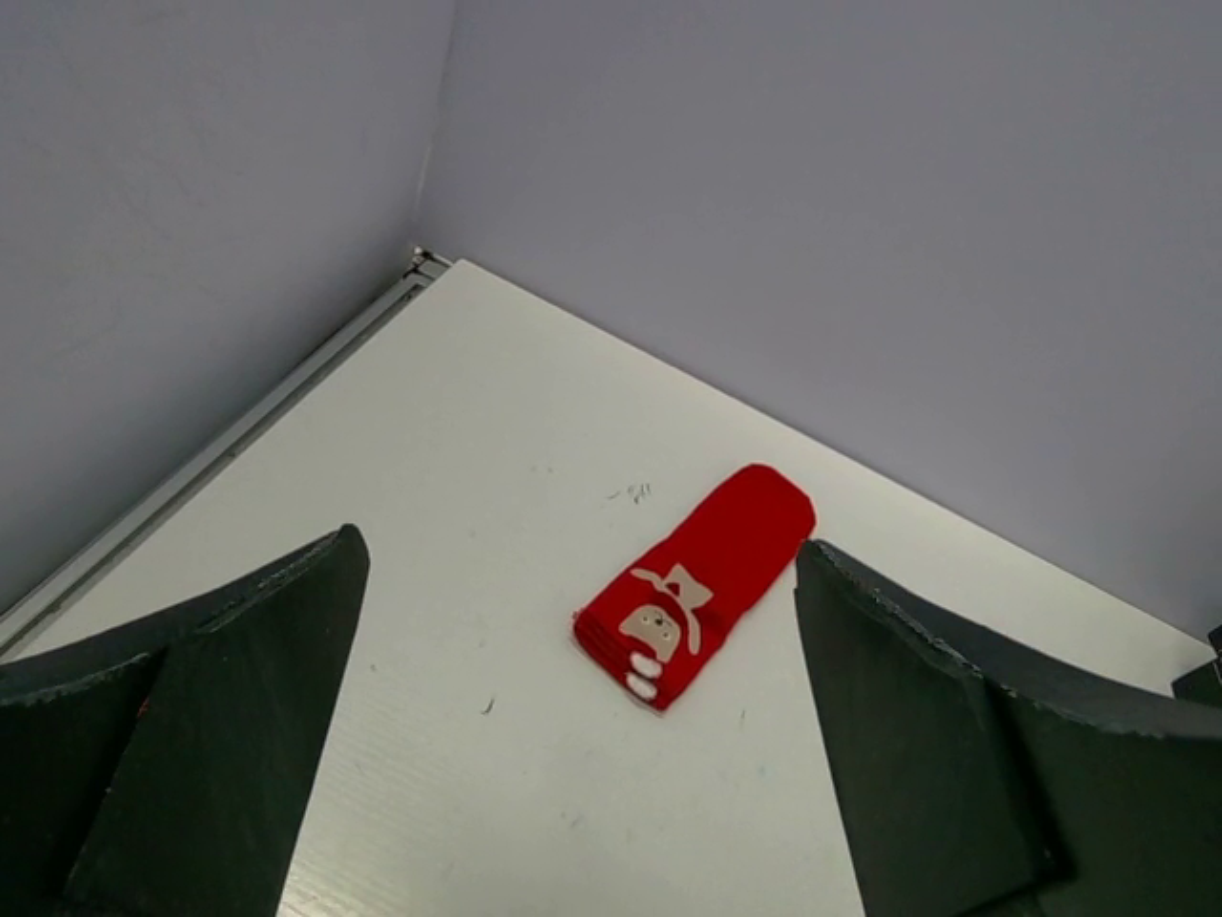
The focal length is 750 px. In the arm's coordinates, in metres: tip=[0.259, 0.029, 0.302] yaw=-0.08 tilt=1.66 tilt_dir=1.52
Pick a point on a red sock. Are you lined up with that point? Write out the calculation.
Red sock: pixel (669, 612)
Going straight down, the gripper lands: below the image
Offset right in the image ≈ 0.152 m
Offset up in the image ≈ 0.198 m
Image right, in the arm's axes = (cos(yaw), sin(yaw)) = (cos(-0.08), sin(-0.08)) = (0.997, -0.080)
Image up, in the arm's axes = (-sin(yaw), cos(yaw)) = (0.080, 0.997)
Move = offset right × image right + offset up × image up = 0.152 × (0.997, -0.080) + 0.198 × (0.080, 0.997) = (0.167, 0.185) m
New position = tip + move = (0.259, 0.029) + (0.167, 0.185) = (0.426, 0.214) m
Length of the move = √(0.167² + 0.185²) = 0.249 m
Lined up (within 0.02 m)? 0.249 ≥ 0.02, so no
